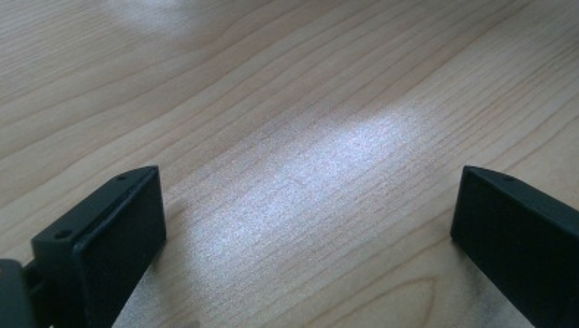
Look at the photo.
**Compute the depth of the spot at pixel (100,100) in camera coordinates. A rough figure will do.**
5 inches.

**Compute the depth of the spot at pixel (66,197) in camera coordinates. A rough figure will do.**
4 inches.

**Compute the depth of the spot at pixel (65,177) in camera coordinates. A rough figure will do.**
4 inches.

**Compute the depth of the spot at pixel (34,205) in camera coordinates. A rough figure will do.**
4 inches.

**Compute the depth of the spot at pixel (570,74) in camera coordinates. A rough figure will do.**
5 inches.

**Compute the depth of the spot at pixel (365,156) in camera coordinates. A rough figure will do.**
4 inches.

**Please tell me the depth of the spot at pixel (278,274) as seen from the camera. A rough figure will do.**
4 inches.

